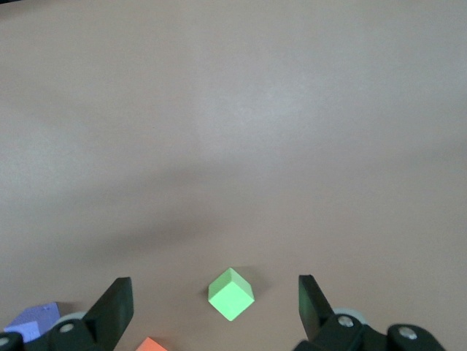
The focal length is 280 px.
what correction lines the end effector up with the green cube? horizontal and vertical
(in cm) A rough figure will do.
=> Right by 1 cm, then down by 19 cm.
